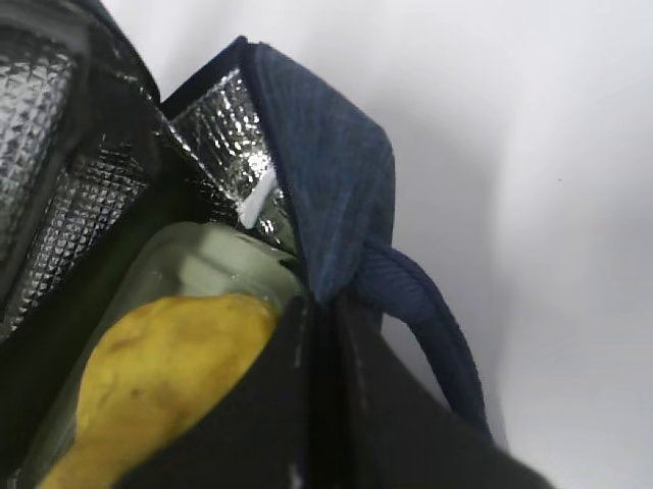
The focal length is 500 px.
point x=606, y=309 depth estimate	0.20m.
point x=547, y=165 z distance from camera	0.23m.
camera depth of point x=506, y=197	0.23m.
viewer distance to point x=403, y=229	0.25m.
point x=629, y=296 depth	0.20m.
point x=301, y=383 z-depth	0.08m.
point x=450, y=60 range from camera	0.27m.
measured distance point x=403, y=229 to point x=547, y=165	0.07m.
